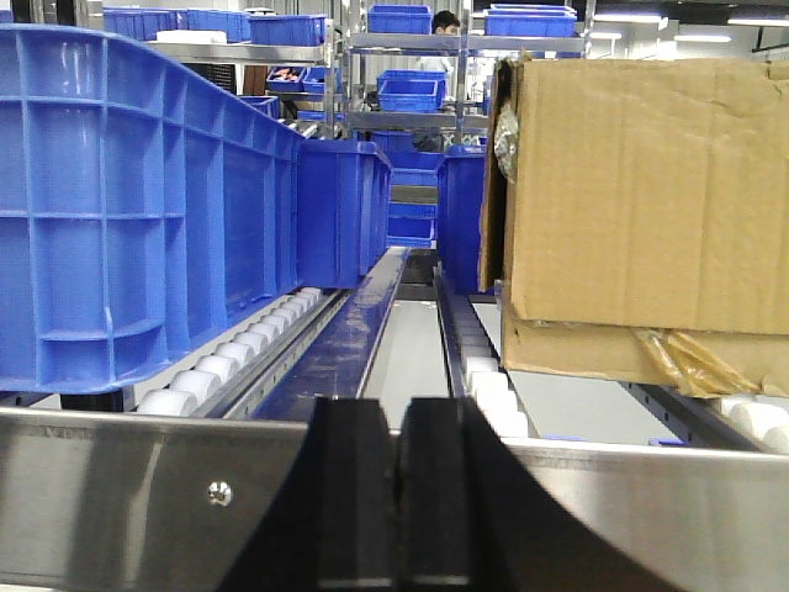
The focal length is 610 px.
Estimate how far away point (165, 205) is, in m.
0.32
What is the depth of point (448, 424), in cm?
10.2
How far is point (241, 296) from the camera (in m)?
0.47
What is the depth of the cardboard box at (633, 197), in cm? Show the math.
Physical size ≈ 19.2 cm
Endpoints: (633, 61), (633, 381)
Size in the image = 381 - 61 = 320 px
Distance = focal length · physical size / size in the image = 610 · 19.2 / 320 = 36.6 cm
